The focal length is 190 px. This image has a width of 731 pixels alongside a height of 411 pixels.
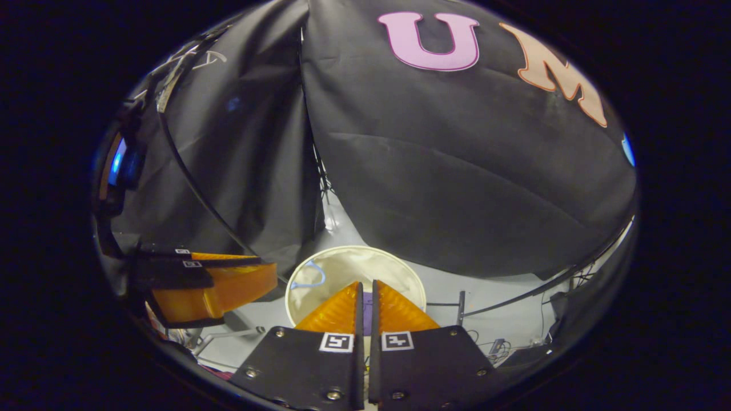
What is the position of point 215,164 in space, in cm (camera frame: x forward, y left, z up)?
(41.3, 48.9, 16.6)

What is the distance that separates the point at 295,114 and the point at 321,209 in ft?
1.82

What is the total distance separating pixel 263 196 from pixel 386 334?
2.453 ft

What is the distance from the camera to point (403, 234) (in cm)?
81.6

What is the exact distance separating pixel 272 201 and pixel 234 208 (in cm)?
17.7

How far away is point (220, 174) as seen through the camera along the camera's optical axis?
1.482 feet

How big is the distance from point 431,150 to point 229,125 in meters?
0.63

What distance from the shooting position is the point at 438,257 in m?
0.81

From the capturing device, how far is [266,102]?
0.44m

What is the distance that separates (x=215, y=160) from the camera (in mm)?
407

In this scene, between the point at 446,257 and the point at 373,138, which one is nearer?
the point at 373,138

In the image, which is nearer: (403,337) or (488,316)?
(403,337)

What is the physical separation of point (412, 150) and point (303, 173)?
426mm

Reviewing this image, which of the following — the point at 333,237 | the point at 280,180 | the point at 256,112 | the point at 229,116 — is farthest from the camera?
the point at 333,237

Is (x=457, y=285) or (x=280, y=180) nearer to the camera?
(x=280, y=180)

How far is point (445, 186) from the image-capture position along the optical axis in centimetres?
54.9

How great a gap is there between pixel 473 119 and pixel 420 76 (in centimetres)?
19.6

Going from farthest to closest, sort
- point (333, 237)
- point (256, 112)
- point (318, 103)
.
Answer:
point (333, 237) → point (318, 103) → point (256, 112)

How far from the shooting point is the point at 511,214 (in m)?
0.47

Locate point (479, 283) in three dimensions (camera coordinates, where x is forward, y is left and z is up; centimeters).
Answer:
(84.5, -66.6, -49.6)

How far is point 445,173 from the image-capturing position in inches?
20.34

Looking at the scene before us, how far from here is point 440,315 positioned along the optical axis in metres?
0.76

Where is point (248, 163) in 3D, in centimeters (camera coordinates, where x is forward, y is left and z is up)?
(52.6, 42.2, 18.8)
